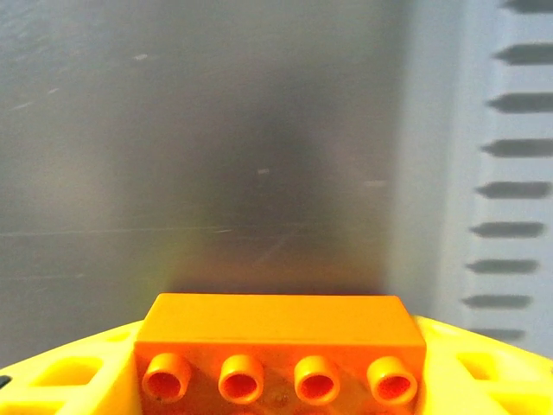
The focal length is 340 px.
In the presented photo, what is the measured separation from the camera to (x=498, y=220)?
87mm

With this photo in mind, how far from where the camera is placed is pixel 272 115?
0.267 ft

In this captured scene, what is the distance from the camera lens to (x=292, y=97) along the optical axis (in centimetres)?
8.1

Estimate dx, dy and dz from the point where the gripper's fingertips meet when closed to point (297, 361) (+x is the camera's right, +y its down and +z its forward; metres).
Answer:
(0.004, -0.003, -0.022)

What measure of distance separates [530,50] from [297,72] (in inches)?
2.09

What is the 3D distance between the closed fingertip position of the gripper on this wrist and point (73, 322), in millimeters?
58

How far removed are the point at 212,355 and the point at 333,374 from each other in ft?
0.08

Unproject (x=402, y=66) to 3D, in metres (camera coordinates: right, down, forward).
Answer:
(0.030, -0.033, 0.079)

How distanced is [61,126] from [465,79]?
0.317ft

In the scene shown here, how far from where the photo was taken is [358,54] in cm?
7.8

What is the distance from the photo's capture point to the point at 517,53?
0.08 m

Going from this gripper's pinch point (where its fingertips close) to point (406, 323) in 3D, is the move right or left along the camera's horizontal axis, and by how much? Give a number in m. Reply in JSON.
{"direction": "right", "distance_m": 0.029}

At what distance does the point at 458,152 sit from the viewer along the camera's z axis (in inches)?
3.28

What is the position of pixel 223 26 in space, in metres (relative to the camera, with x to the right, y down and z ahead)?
(-0.011, -0.041, 0.077)

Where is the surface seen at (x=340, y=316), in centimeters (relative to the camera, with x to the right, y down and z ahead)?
(1.6, 2.5, 7.9)

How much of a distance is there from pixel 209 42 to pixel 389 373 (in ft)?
0.27

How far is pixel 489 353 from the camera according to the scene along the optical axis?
0.229 ft

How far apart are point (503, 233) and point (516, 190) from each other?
0.038 feet

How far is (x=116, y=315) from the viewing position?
0.310 feet

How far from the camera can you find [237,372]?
0.07 meters

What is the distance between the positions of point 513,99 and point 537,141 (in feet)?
0.04
